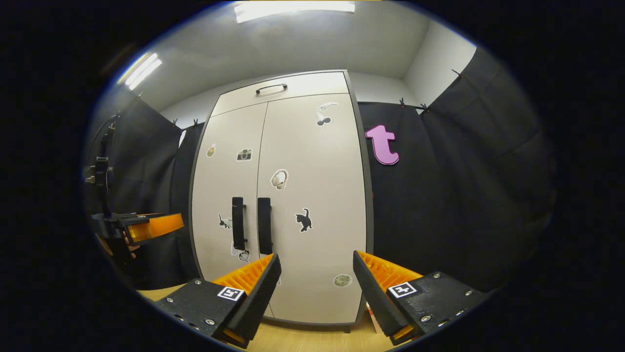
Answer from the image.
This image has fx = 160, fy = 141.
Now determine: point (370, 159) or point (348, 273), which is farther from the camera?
It would be point (370, 159).

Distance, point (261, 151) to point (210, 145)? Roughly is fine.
The distance is about 210 millimeters.

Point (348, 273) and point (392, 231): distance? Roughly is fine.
That's roughly 507 millimeters.

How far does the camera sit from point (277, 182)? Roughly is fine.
Its depth is about 357 millimeters.

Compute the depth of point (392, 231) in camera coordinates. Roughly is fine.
Somewhere near 678 millimeters.

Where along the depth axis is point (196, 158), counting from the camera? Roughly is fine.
About 407 millimeters from the camera.

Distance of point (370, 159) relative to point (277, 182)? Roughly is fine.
About 598 millimeters.

